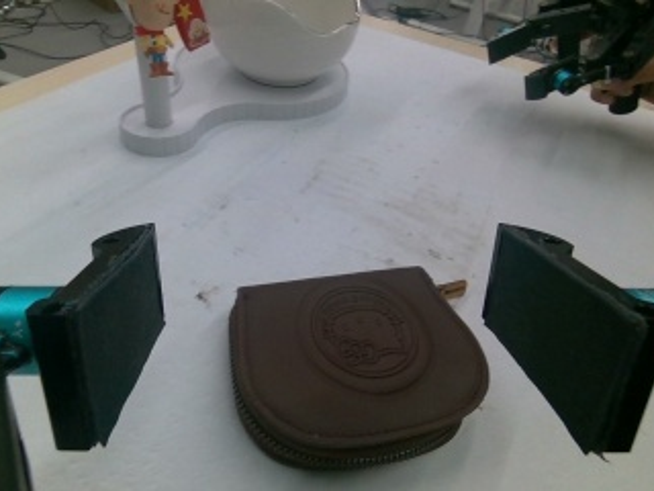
**Question:** If this photo were printed on clear film and viewed from the back, would the brown leather zip pouch seen at 360,369 be on the left or right of the cowboy toy figure keychain seen at 152,25?
[a] left
[b] right
**Answer:** a

**Question:** If the cowboy toy figure keychain seen at 152,25 were pushed to the right in the image, would it end up nearer the photo's centre?
[a] no
[b] yes
**Answer:** b

**Question:** Sorting the brown leather zip pouch seen at 360,369 and the cowboy toy figure keychain seen at 152,25 by pixel row counted from the top, largest first, which ends up first in the list: the cowboy toy figure keychain seen at 152,25 or the brown leather zip pouch seen at 360,369?
[a] the brown leather zip pouch
[b] the cowboy toy figure keychain
**Answer:** a

